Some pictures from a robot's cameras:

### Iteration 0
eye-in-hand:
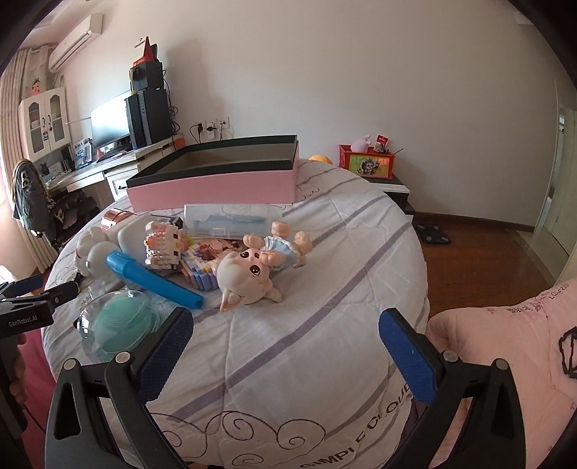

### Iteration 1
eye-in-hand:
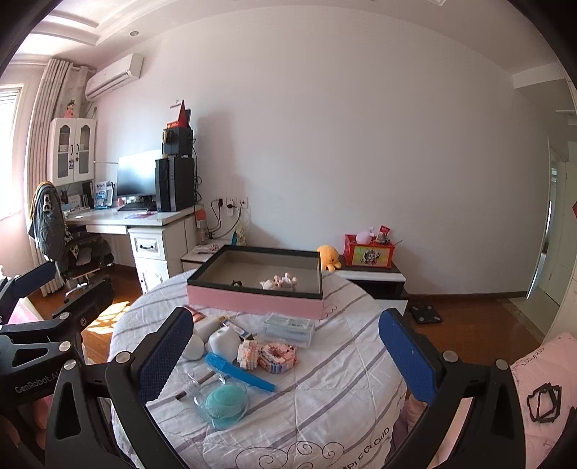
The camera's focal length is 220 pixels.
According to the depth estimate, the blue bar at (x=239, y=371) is 259 millimetres from the camera.
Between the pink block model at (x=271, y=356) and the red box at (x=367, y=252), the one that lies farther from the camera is the red box.
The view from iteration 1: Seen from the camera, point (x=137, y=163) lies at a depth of 1433 millimetres.
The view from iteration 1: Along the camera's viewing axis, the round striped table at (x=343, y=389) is 256 millimetres out.
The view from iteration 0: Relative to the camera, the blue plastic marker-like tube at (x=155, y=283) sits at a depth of 153 millimetres.
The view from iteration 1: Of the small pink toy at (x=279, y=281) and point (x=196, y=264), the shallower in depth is the small pink toy at (x=279, y=281).
